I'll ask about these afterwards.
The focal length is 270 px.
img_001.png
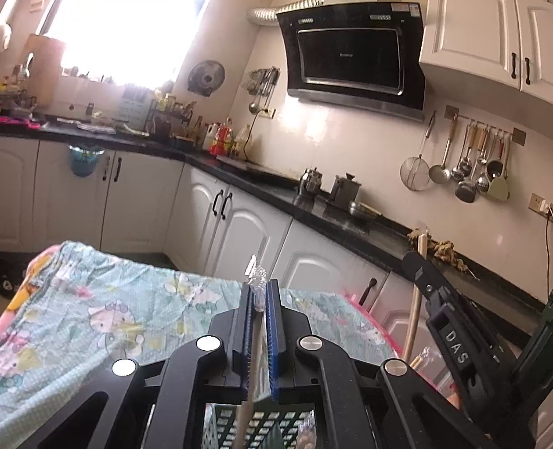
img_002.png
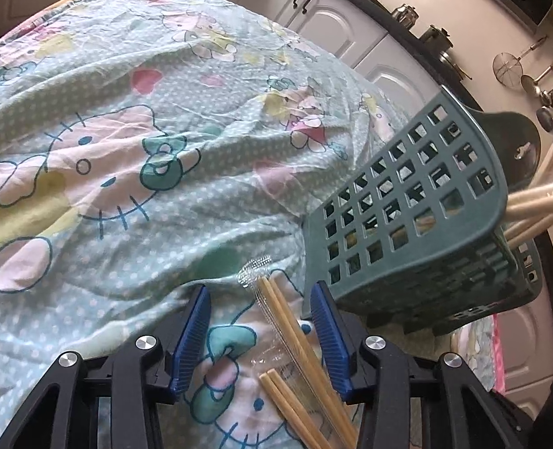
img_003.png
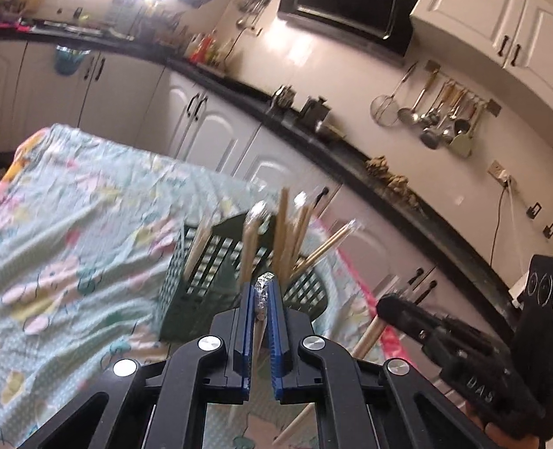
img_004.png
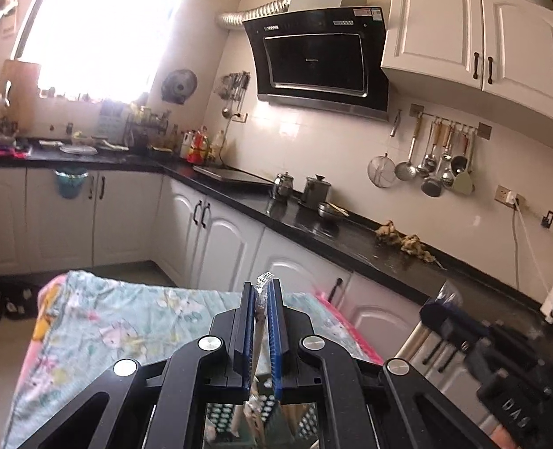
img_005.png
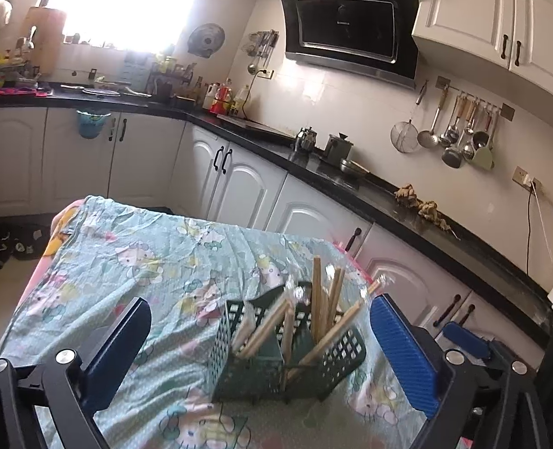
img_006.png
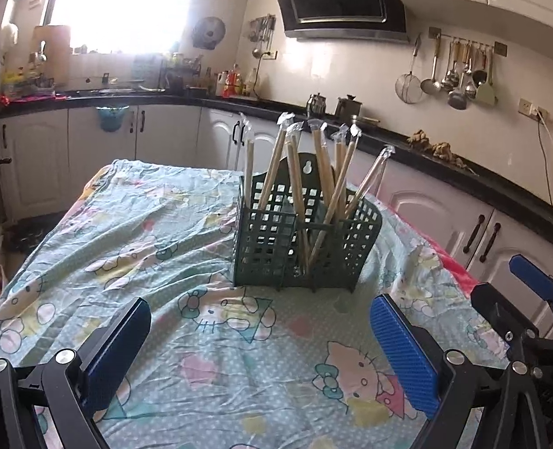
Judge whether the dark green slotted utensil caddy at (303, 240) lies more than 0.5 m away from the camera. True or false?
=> false
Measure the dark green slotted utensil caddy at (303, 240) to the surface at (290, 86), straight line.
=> Estimated: 1.70 m.
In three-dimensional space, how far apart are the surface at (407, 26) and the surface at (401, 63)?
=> Approximately 0.22 m.
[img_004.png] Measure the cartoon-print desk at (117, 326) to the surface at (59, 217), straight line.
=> Somewhere around 1.01 m.
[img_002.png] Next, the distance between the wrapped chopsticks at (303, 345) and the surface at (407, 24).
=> About 1.29 m apart.
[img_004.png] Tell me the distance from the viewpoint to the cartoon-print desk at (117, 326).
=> 0.46 m from the camera.
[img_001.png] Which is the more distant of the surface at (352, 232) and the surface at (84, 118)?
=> Probably the surface at (84, 118).
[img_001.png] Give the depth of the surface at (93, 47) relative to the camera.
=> Roughly 1.18 m from the viewpoint.
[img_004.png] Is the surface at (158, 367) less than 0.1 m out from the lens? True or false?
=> true
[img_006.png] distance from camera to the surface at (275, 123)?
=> The depth is 1.15 m.
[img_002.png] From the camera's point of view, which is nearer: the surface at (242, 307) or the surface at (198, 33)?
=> Pretty sure it's the surface at (242, 307).
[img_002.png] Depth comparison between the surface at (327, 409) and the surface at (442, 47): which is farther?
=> I'd go with the surface at (442, 47).
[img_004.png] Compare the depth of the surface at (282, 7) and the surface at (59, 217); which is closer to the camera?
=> The surface at (59, 217) is closer to the camera.
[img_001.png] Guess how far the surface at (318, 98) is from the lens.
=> Depth: 1.48 m.
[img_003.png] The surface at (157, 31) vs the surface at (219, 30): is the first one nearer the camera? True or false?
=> true
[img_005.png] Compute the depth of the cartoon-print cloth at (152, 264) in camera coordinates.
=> Maybe 0.46 m.
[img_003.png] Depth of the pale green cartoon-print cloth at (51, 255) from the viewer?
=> Depth: 0.25 m.
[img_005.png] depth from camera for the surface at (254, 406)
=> Roughly 0.30 m from the viewpoint.
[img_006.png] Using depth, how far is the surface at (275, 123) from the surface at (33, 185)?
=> About 1.31 m apart.
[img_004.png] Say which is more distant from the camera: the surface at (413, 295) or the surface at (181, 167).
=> I think the surface at (181, 167).
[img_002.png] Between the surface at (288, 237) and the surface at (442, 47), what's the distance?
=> It comes to 1.26 m.
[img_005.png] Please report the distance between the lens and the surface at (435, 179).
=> Approximately 1.14 m.
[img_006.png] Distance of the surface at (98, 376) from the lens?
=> Around 0.06 m.
